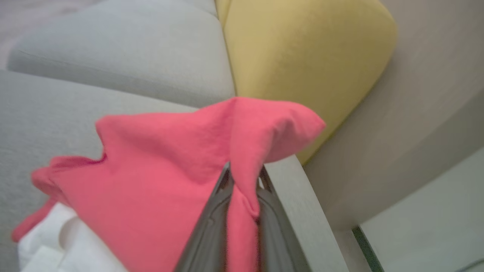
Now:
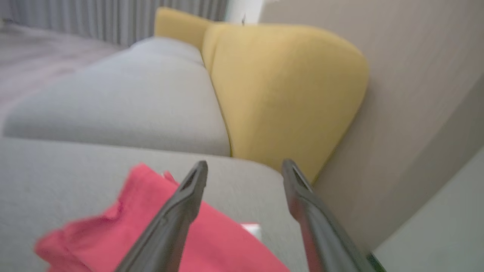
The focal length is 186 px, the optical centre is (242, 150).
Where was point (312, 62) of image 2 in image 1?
[337, 20]
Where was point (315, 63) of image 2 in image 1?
[340, 21]
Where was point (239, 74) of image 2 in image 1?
[254, 28]
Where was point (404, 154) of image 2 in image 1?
[413, 134]
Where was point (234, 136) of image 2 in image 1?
[242, 96]
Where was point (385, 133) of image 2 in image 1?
[398, 110]
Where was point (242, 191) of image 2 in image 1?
hidden
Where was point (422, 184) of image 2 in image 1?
[423, 167]
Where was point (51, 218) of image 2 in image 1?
[57, 150]
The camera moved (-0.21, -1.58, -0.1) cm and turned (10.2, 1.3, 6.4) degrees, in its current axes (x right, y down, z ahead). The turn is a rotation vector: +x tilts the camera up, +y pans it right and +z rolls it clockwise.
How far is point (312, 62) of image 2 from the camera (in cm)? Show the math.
Same point in image 1: (337, 20)
Lens distortion: small
Corrected for the turn = (337, 20) rotated by (-10.2, -1.3, -6.4) degrees = (311, 57)
Disparity in y = 57 - 62 = -5 px, too small to triangulate
Depth by eye ~ 42.2 cm
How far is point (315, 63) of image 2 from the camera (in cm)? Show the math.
Same point in image 1: (340, 21)
Lens distortion: small
Corrected for the turn = (340, 21) rotated by (-10.2, -1.3, -6.4) degrees = (314, 58)
Disparity in y = 58 - 63 = -5 px, too small to triangulate
Depth by eye ~ 42.3 cm
